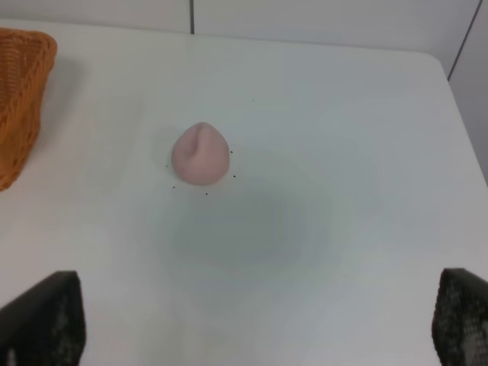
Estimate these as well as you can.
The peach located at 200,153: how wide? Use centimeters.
6.4 centimeters
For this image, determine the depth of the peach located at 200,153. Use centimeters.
47.9 centimeters
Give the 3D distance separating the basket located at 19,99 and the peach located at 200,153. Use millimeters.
180 millimeters
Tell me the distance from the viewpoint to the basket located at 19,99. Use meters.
0.450 meters
